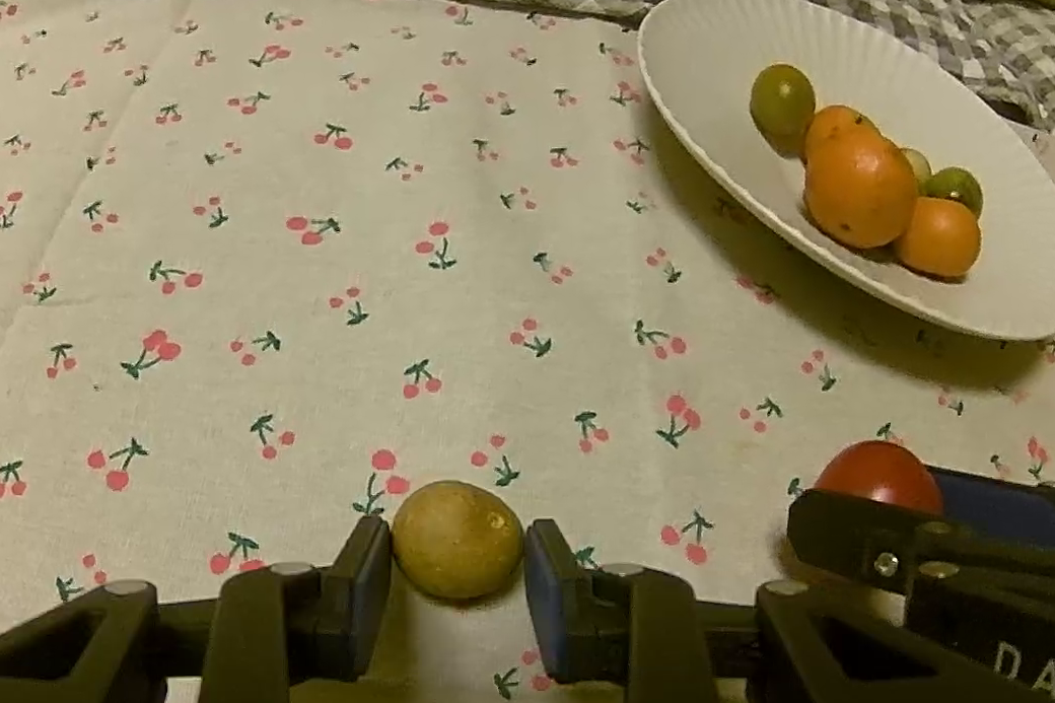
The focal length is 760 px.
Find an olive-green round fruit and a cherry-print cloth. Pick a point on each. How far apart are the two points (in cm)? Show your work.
Olive-green round fruit: at (454, 539), depth ≈ 15.0 cm
Cherry-print cloth: at (93, 287), depth ≈ 21.5 cm
Difference across the image ≈ 12.7 cm
Depth difference = 21.5 − 15.0 = 6.5 cm
Distance = √(difference across the image² + depth difference²) = √(12.7² + 6.5²) = 14.3 cm
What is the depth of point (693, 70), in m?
0.283
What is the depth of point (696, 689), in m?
0.073
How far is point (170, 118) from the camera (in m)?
0.267
